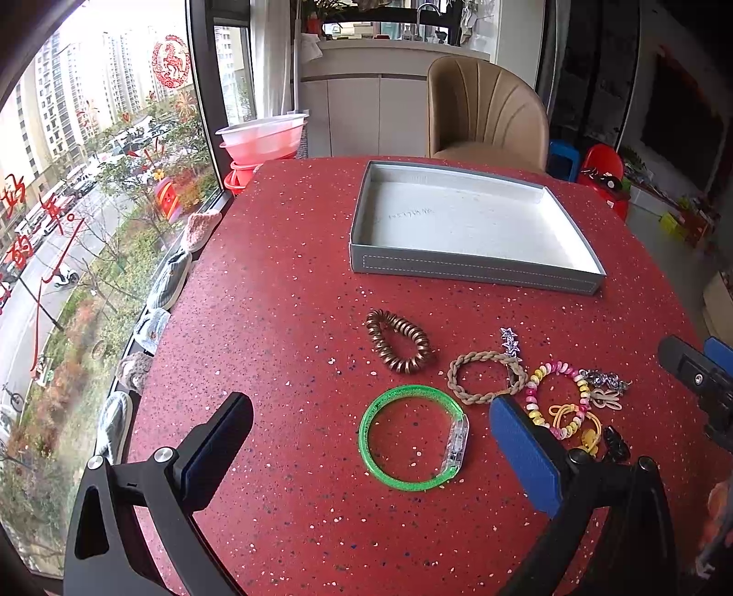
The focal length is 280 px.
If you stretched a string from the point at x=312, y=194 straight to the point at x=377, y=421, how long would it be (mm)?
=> 330 mm
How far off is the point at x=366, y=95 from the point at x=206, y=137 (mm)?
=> 892 mm
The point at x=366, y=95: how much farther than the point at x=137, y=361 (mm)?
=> 721 mm
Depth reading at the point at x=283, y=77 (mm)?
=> 1077 mm
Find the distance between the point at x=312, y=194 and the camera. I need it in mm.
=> 384 mm
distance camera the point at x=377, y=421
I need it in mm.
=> 191 mm
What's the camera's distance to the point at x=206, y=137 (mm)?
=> 935 mm
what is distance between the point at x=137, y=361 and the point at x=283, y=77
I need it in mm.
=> 1504 mm
